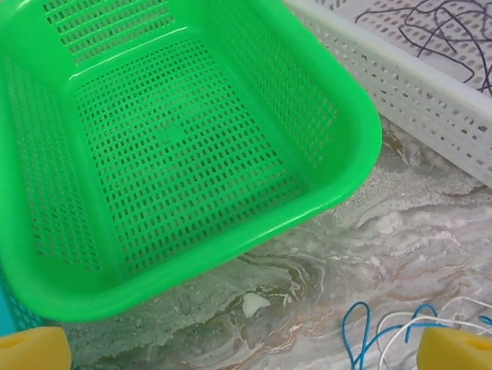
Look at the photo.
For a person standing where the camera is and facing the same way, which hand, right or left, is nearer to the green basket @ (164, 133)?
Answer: Left.
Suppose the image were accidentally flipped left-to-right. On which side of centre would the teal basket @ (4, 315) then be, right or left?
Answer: Right.
